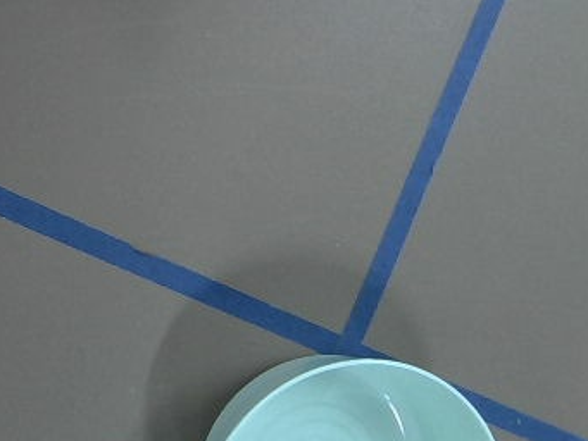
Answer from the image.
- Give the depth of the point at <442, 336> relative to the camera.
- I'd say 34.9 cm.
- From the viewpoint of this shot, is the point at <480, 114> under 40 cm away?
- Yes
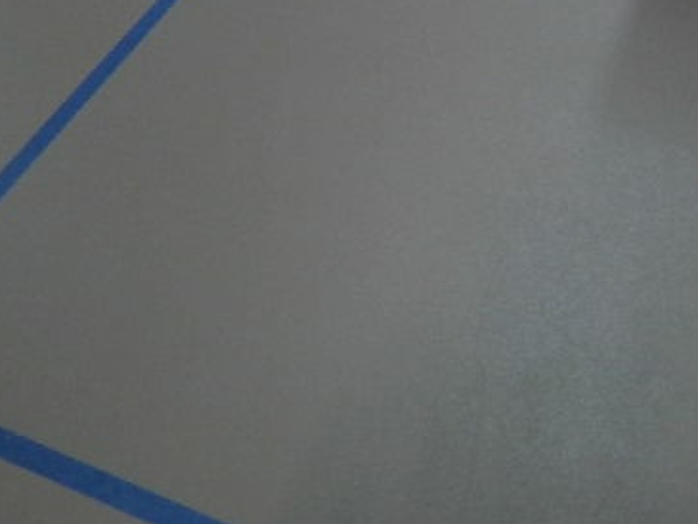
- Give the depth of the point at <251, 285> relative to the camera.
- I'd say 36.7 cm.
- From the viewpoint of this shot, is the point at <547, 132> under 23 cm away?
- No
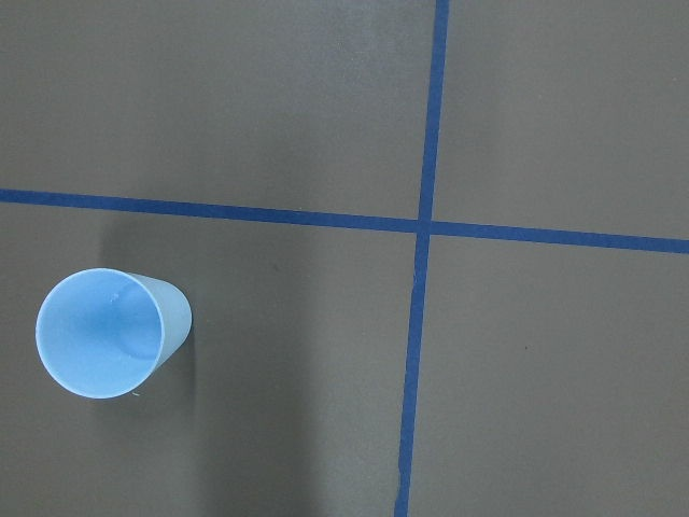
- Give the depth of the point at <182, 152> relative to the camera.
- I'd say 37.4 cm.
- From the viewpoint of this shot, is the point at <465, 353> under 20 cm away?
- No
